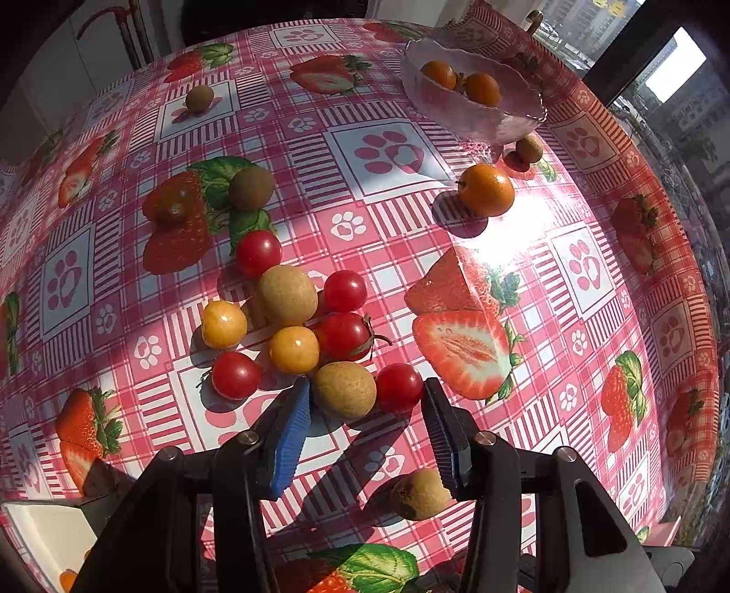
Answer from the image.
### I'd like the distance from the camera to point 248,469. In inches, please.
2.4 inches

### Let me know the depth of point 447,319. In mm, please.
143 millimeters

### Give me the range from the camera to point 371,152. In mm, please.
164 millimeters

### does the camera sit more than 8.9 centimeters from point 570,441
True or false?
true

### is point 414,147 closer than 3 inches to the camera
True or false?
false

